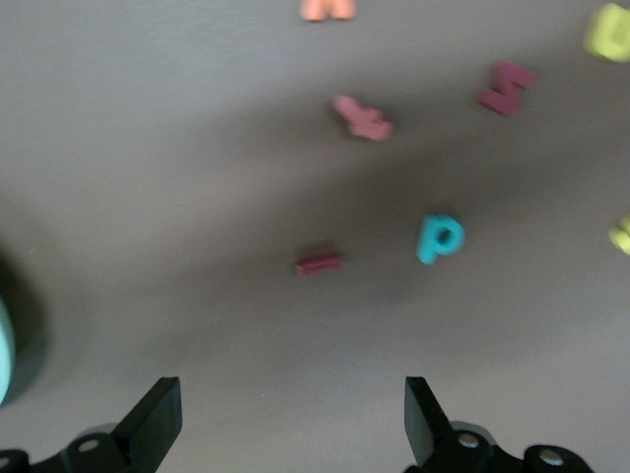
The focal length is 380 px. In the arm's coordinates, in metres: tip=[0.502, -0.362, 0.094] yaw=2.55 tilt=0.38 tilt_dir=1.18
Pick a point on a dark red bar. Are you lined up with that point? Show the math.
Dark red bar: pixel (329, 261)
Spot straight below the gripper: (289, 267)
Offset right in the image: about 0.026 m
Offset up in the image: about 0.006 m
Image right, in the arm's axes = (cos(yaw), sin(yaw)) = (cos(2.55), sin(2.55)) = (-0.830, 0.558)
Image up, in the arm's axes = (-sin(yaw), cos(yaw)) = (-0.558, -0.830)
Move = offset right * image right + offset up * image up = 0.026 * (-0.830, 0.558) + 0.006 * (-0.558, -0.830) = (-0.025, 0.010) m
Goal = tip + move = (0.502, -0.362) + (-0.025, 0.010) = (0.477, -0.352) m
Distance to move = sqrt((-0.025)^2 + 0.010^2) = 0.027 m
Lined up (within 0.02 m)? 0.027 >= 0.02, so no
